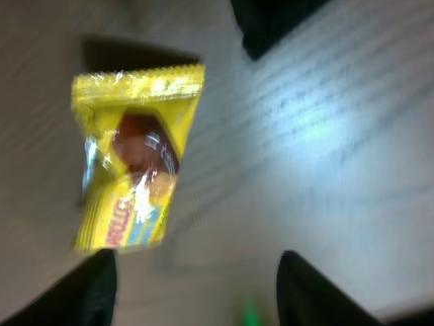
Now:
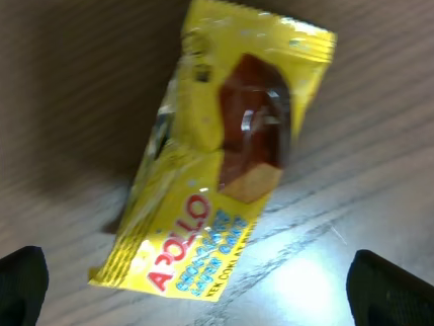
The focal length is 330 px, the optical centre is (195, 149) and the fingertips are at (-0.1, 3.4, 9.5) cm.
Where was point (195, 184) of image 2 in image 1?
[116, 195]
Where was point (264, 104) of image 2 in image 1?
[147, 144]
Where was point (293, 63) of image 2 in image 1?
[168, 105]
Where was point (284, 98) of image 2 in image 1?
[163, 136]
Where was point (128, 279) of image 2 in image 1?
[94, 243]
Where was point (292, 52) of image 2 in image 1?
[166, 97]
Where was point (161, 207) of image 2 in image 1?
[98, 210]
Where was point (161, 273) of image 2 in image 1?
[114, 238]
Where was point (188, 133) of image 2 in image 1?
[101, 170]
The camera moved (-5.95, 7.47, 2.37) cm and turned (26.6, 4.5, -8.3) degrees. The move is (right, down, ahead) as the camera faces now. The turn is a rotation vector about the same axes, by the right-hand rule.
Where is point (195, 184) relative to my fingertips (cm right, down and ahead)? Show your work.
Match in image 1: (116, 195)
Lens distortion: small
With the camera's turn undone = (116, 195) rotated by (-26.6, -4.5, 8.3) degrees = (49, 361)
Shift in y = 361 - 184 = 177 px
Pixels from centre = 361 - 149 = 212 px
Depth = (focal length * move down - pixels from centre * move ahead) / shift = (330 * 7.47 - 212 * 2.37) / 177 = (2465.1 - 502.44) / 177 = 1962.66 / 177 = 11.1 cm
Right of the camera = (x - centre x) * depth / focal length = (195 - 195) * 11.1 / 330 = 0.0 cm
Down from the camera = (y - centre y) * depth / focal length = (184 - 149) * 11.1 / 330 = 1.2 cm
From the fingertips = (right, down, depth) - fingertips = (0.0, 1.2, 11.1) - (-0.1, 3.4, 9.5) = (0.1, -2.2, 1.6) cm
Between the fingers? no
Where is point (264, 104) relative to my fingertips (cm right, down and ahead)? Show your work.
Match in image 1: (147, 144)
Lens distortion: small
With the camera's turn undone = (147, 144) rotated by (-26.6, -4.5, 8.3) degrees = (103, 298)
Shift in y = 298 - 104 = 194 px
Pixels from centre = 298 - 149 = 149 px
Depth = (focal length * move down - pixels from centre * move ahead) / shift = (330 * 7.47 - 149 * 2.37) / 194 = (2465.1 - 353.13) / 194 = 2111.97 / 194 = 10.9 cm
Right of the camera = (x - centre x) * depth / focal length = (264 - 195) * 10.9 / 330 = 2.3 cm
Down from the camera = (y - centre y) * depth / focal length = (104 - 149) * 10.9 / 330 = -1.5 cm
From the fingertips = (right, down, depth) - fingertips = (2.3, -1.5, 10.9) - (-0.1, 3.4, 9.5) = (2.4, -4.9, 1.4) cm
Between the fingers? no
